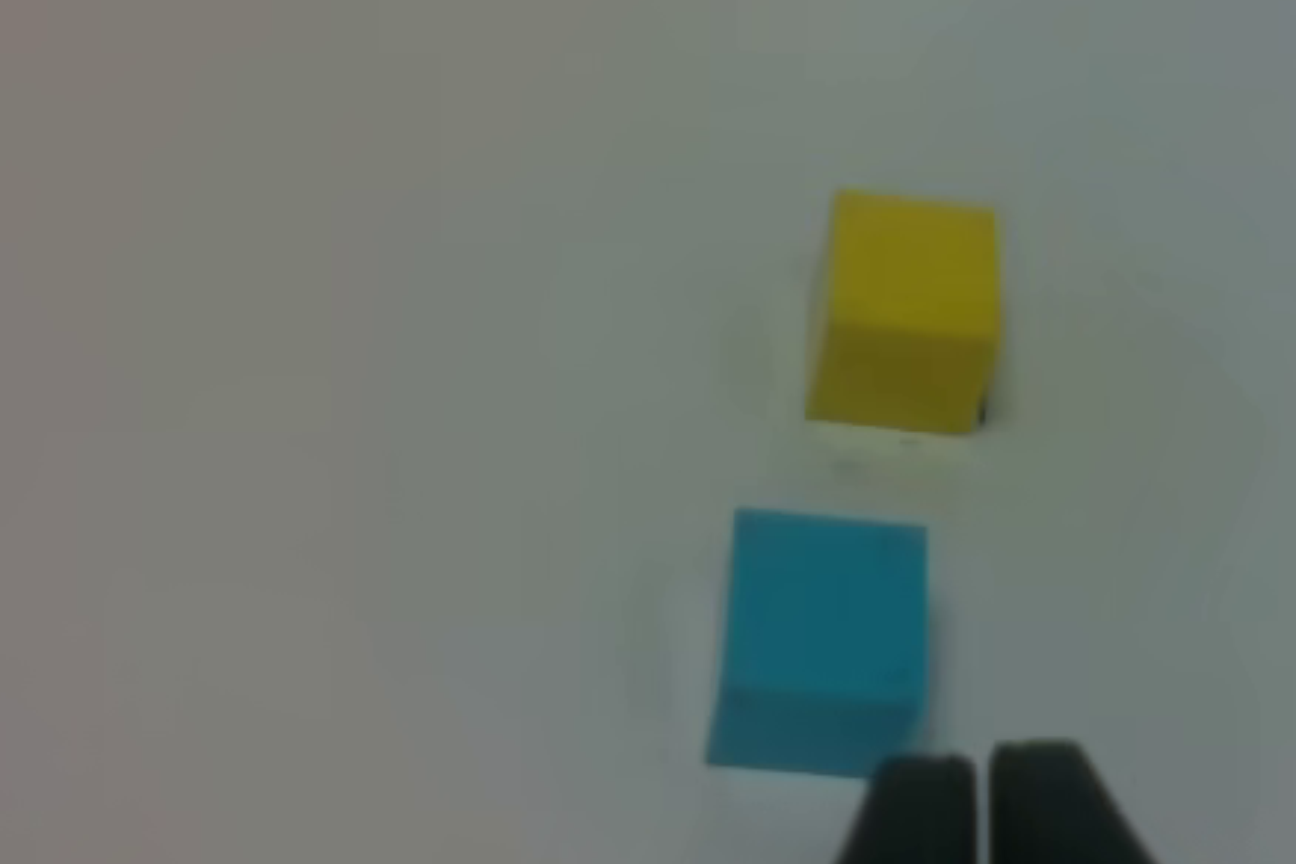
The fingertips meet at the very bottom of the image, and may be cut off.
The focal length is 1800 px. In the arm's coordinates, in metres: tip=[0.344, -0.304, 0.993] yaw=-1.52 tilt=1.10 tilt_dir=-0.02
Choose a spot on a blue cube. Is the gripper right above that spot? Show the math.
Blue cube: at (827, 634)
Where the gripper would land: below the picture
Error right in the picture ≈ 0.018 m
Error up in the picture ≈ 0.138 m
Picture right, in the arm's axes = (cos(yaw), sin(yaw)) = (cos(-1.52), sin(-1.52)) = (0.051, -0.999)
Picture up, in the arm's axes = (-sin(yaw), cos(yaw)) = (0.999, 0.051)
Move = error right × picture right + error up × picture up = 0.018 × (0.051, -0.999) + 0.138 × (0.999, 0.051) = (0.139, -0.011) m
Target = tip + move = (0.344, -0.304) + (0.139, -0.011) = (0.483, -0.315) m
Length of the move = √(0.139² + (-0.011)²) = 0.139 m
Lined up (within 0.02 m)? 0.139 ≥ 0.02, so no
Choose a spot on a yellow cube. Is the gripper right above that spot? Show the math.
Yellow cube: at (906, 309)
Where the gripper would land: below the picture
Error right in the picture ≈ 0.034 m
Error up in the picture ≈ 0.222 m
Picture right, in the arm's axes = (cos(yaw), sin(yaw)) = (cos(-1.52), sin(-1.52)) = (0.051, -0.999)
Picture up, in the arm's axes = (-sin(yaw), cos(yaw)) = (0.999, 0.051)
Move = error right × picture right + error up × picture up = 0.034 × (0.051, -0.999) + 0.222 × (0.999, 0.051) = (0.224, -0.023) m
Target = tip + move = (0.344, -0.304) + (0.224, -0.023) = (0.568, -0.327) m
Length of the move = √(0.224² + (-0.023)²) = 0.225 m
Lined up (within 0.02 m)? 0.225 ≥ 0.02, so no
